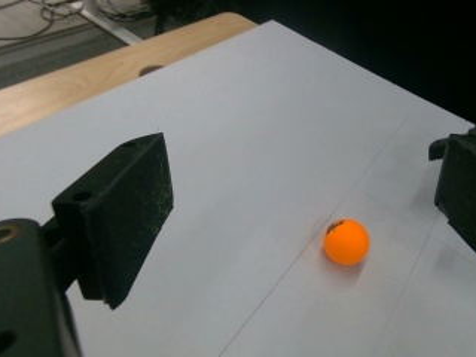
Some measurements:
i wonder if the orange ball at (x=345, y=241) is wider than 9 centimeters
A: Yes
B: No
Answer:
B
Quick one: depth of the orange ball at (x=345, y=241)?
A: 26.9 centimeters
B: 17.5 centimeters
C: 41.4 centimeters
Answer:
A
